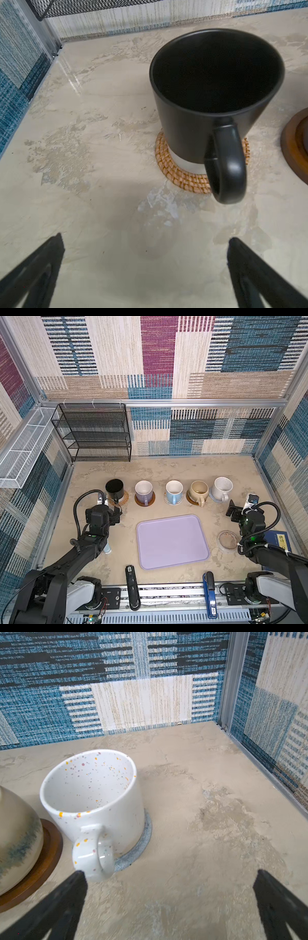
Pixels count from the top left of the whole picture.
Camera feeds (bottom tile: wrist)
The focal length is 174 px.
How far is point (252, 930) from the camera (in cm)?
16.5
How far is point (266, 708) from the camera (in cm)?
37.6
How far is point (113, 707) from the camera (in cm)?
45.4
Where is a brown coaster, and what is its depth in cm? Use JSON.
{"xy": [44, 863], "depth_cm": 20.4}
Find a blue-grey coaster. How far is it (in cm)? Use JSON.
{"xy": [137, 848], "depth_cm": 21.9}
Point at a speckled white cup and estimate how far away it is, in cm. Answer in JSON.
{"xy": [92, 797], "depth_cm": 23.2}
